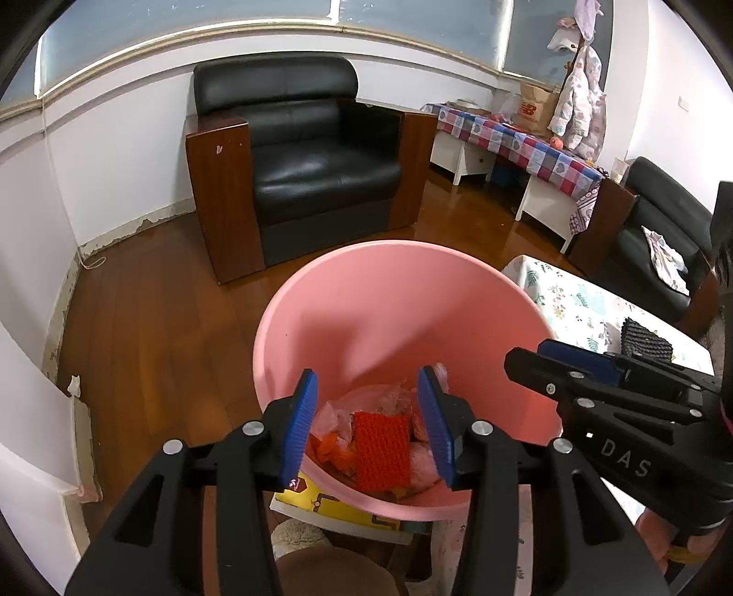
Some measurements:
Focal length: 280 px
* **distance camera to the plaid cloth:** 1.216 m
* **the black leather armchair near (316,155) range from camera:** 0.961 m
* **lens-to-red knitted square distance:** 0.275 m
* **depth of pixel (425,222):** 1.372 m
